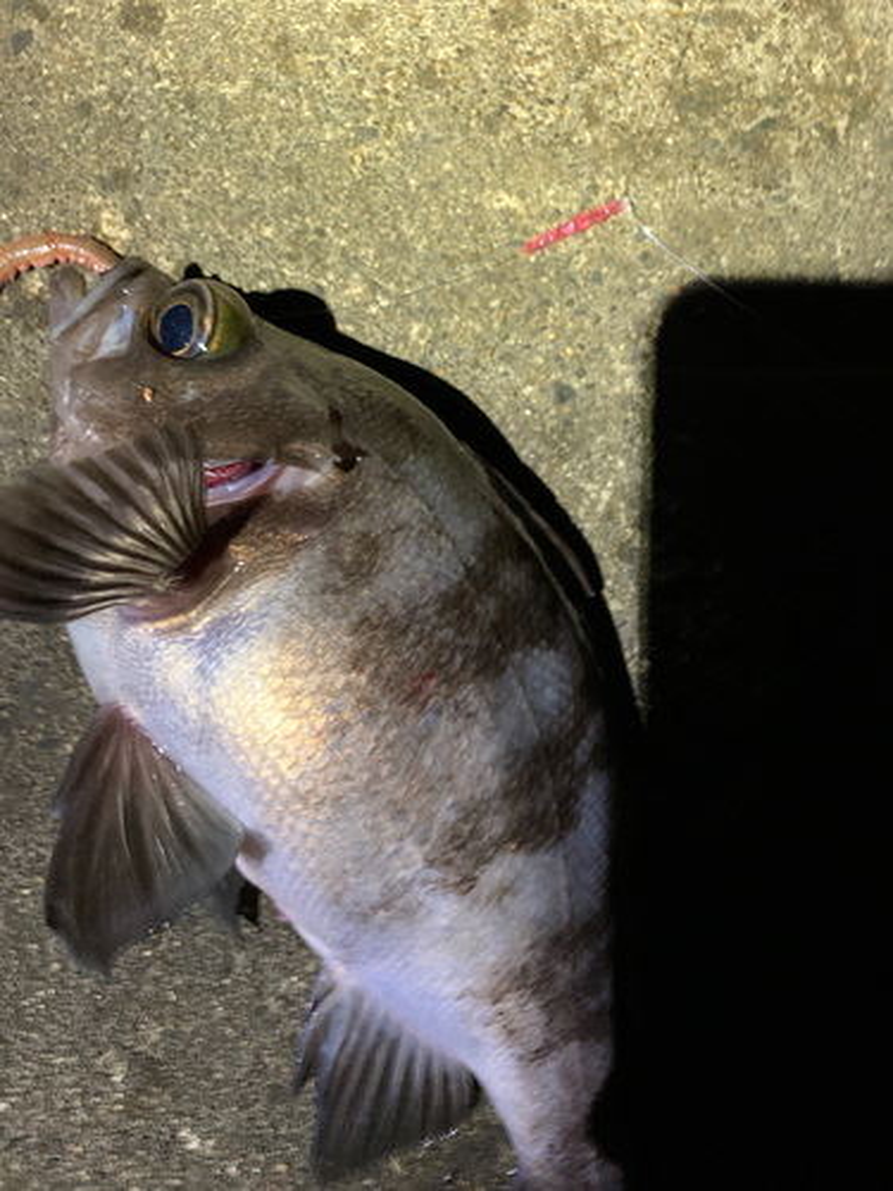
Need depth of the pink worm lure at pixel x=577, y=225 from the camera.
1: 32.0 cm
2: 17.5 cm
2
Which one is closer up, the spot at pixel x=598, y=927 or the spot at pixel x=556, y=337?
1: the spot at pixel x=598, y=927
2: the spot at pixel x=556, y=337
1
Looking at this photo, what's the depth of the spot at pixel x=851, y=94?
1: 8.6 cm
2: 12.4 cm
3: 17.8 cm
3
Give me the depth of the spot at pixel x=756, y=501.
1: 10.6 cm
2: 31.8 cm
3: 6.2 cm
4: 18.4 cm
4
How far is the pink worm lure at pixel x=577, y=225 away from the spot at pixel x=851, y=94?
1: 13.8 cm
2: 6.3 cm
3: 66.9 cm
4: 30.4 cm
2
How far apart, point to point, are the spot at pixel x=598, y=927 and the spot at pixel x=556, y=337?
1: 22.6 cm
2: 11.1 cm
2
